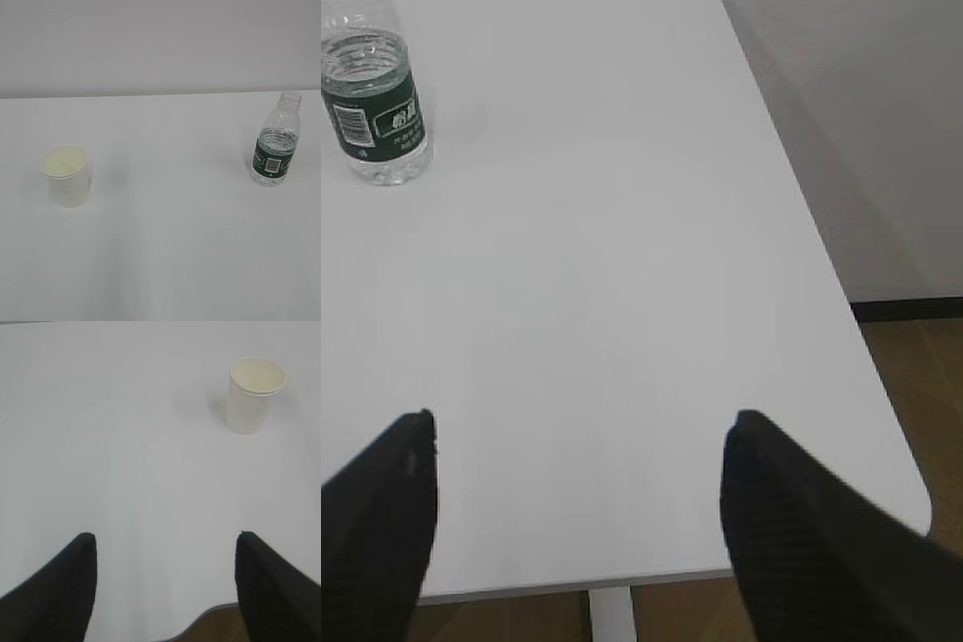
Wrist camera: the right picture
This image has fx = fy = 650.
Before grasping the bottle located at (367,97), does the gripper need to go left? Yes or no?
yes
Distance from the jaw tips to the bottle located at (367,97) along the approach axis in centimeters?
32.5cm ahead.
